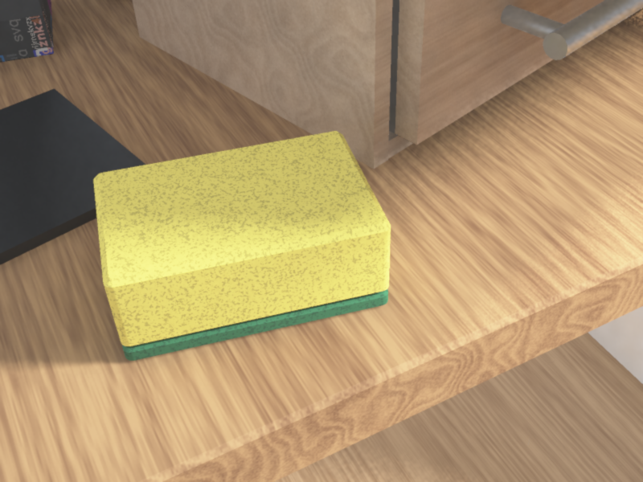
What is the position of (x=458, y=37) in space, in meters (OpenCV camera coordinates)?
(0.053, -0.079, 0.311)

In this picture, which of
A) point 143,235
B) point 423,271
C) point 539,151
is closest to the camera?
point 143,235

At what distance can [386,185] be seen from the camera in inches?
12.79

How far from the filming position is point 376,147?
1.075 ft

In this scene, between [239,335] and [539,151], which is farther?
[539,151]

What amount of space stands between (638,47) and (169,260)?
0.925 feet

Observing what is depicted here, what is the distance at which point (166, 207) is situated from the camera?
0.854 ft

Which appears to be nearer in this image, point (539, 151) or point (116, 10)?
point (539, 151)

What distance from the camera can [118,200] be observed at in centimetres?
26.4

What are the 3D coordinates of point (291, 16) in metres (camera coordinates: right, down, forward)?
(-0.012, -0.091, 0.324)

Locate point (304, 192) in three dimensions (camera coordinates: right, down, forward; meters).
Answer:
(-0.006, -0.016, 0.264)

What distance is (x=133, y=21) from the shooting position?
1.457 feet

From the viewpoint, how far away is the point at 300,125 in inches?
14.09

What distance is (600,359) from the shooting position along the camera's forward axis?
1.292 m

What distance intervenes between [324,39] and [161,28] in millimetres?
126

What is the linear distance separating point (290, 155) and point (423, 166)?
0.076 m

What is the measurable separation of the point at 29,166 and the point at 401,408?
7.29 inches

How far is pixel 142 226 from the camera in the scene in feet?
0.832

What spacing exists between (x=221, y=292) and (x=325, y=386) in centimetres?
4.4

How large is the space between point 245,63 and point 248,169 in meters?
0.108

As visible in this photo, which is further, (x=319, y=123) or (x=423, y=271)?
(x=319, y=123)

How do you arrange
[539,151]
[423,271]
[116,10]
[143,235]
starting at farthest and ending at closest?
[116,10] > [539,151] > [423,271] > [143,235]

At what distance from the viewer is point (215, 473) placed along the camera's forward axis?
238mm
